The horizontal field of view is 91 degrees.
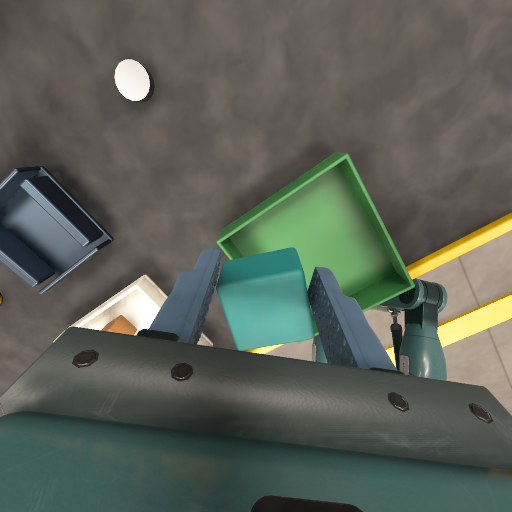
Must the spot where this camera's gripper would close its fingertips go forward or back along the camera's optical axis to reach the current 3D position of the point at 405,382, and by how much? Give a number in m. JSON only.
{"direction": "back", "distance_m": 0.088}

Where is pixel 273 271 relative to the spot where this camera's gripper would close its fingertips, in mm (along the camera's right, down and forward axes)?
(4, -1, -13)

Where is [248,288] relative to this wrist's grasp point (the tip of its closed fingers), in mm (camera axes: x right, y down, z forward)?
(-10, 8, -14)

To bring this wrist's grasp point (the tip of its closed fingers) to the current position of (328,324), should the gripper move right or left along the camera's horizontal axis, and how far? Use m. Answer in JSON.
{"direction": "right", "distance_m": 0.027}

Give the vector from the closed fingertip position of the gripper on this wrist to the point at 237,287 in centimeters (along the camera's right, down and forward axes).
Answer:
(-1.6, 0.7, -1.4)

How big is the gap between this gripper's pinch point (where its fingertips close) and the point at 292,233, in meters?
0.224

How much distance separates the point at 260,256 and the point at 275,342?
0.054 m

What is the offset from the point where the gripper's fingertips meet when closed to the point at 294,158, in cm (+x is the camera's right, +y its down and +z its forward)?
(4.5, -13.8, 17.8)

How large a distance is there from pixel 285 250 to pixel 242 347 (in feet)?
0.218

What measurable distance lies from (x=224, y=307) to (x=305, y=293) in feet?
0.153

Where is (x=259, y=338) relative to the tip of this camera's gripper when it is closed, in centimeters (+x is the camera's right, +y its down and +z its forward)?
(-0.4, 4.0, 0.1)

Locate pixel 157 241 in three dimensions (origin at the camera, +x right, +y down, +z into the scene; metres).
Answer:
(-0.150, -0.022, 0.382)

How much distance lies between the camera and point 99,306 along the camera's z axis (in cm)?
42.6

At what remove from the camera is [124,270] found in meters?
0.404

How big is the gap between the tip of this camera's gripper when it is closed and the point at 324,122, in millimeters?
251

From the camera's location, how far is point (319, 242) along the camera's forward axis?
0.372 m

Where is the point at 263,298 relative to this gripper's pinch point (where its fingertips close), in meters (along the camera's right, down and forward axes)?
(-0.002, 0.014, -0.012)

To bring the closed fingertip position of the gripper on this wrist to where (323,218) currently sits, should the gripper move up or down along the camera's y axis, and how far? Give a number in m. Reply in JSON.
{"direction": "up", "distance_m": 0.063}

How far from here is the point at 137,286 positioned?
37.3 centimetres

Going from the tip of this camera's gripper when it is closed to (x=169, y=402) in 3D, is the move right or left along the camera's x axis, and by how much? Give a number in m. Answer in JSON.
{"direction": "left", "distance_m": 0.023}
